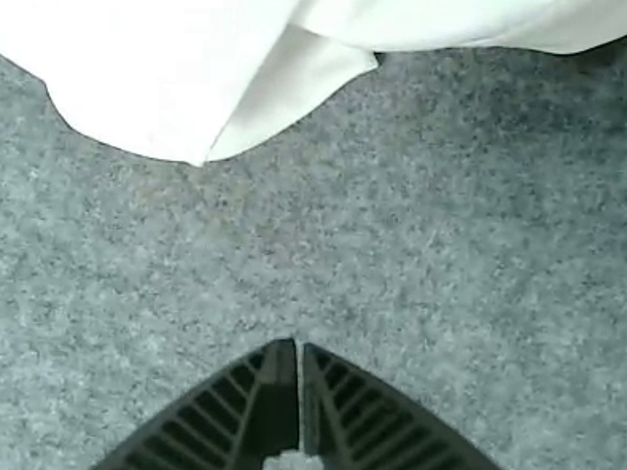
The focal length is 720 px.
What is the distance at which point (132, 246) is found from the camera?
221 millimetres

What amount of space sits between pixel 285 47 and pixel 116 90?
0.052 meters

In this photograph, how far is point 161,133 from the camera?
0.159 m

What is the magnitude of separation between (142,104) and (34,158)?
0.260ft

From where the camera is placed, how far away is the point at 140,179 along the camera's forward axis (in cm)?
21.6

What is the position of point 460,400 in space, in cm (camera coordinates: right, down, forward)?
(4.5, 5.1, 21.9)

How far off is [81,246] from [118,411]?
56mm

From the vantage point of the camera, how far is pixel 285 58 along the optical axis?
190 mm

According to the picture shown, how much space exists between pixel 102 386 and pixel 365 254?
9.7cm

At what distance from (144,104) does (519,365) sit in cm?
13.2

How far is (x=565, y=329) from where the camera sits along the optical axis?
20.9 centimetres

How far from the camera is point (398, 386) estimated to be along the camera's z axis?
221mm

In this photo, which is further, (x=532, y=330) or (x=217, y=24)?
(x=532, y=330)

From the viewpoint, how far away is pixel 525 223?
203mm

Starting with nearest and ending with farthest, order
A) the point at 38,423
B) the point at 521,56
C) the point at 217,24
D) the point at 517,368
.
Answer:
1. the point at 217,24
2. the point at 521,56
3. the point at 517,368
4. the point at 38,423

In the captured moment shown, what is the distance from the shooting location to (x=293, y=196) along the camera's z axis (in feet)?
0.691

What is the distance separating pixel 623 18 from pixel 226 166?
0.112 metres

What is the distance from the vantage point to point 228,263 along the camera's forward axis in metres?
0.219

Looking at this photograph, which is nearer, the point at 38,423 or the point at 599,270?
the point at 599,270

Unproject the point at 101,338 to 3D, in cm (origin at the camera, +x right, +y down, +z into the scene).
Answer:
(-6.7, 3.3, 23.1)

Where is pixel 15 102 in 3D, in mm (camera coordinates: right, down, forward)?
(-87, -39, 215)

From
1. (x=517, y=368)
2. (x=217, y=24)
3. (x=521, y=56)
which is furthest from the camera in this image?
(x=517, y=368)

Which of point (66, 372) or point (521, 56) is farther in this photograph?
point (66, 372)
